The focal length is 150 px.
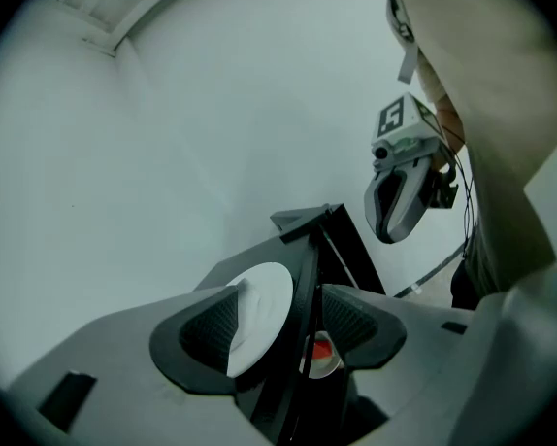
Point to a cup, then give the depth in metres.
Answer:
(322, 351), 0.316 metres

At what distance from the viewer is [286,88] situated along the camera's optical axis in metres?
0.461

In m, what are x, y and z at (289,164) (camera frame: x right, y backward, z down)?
(0.044, -0.551, -0.230)

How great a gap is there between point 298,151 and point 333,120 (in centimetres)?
19.6

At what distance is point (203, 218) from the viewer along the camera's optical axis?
23.39 inches

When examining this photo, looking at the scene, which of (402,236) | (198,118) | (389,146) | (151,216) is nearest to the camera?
(402,236)

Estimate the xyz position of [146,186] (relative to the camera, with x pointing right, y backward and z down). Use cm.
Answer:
(-48.1, -41.6, -13.0)

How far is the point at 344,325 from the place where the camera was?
66 mm

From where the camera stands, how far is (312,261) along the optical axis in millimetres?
143

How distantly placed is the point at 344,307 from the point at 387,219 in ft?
0.350

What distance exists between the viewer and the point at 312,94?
46.2 centimetres

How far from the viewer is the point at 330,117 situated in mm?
485

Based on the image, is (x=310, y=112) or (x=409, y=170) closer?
(x=409, y=170)

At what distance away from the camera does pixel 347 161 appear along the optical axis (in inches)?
20.89

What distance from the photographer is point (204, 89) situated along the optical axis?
1.524 feet

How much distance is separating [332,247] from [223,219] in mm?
503

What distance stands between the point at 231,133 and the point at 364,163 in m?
0.561
